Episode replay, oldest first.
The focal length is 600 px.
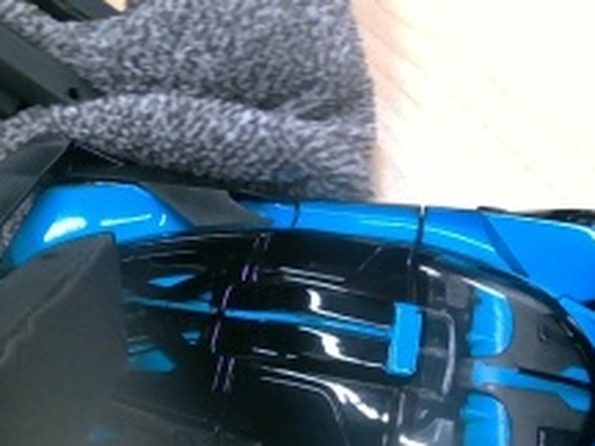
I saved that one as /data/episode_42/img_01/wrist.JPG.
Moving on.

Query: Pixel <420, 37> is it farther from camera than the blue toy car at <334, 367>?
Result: Yes
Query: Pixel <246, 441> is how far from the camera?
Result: Pixel <246, 441> is at a depth of 9.0 centimeters.
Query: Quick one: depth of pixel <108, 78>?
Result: From where the picture was taken, pixel <108, 78> is about 13.0 centimeters away.
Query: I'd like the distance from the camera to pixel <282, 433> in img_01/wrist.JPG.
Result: The estimated depth of pixel <282, 433> in img_01/wrist.JPG from the camera is 9.0 centimeters.
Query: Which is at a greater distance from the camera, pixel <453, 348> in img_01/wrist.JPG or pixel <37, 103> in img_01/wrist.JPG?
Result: Between pixel <453, 348> in img_01/wrist.JPG and pixel <37, 103> in img_01/wrist.JPG, the one lying at greater depth is pixel <37, 103> in img_01/wrist.JPG.
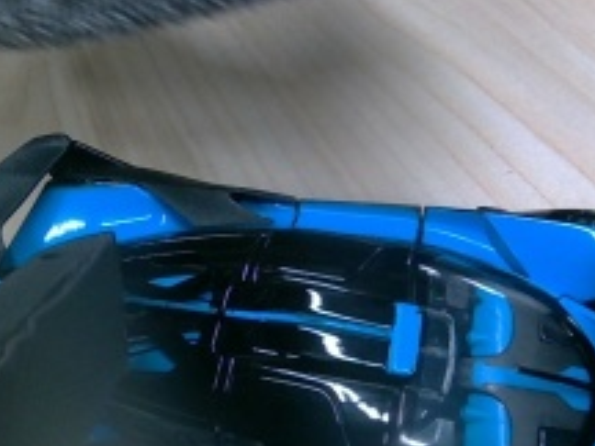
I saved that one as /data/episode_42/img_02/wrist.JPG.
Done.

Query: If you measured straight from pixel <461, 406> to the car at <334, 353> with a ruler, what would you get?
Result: Pixel <461, 406> and the car at <334, 353> are 2.1 centimeters apart.
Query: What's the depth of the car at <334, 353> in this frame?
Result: In this image, the depth of the car at <334, 353> is roughly 9.2 centimeters.
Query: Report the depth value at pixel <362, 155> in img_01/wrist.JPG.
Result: Measured from the camera, pixel <362, 155> in img_01/wrist.JPG is 13.7 centimeters away.
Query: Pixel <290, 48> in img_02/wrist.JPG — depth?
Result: Seen from the camera, pixel <290, 48> in img_02/wrist.JPG lies at a depth of 17.9 centimeters.
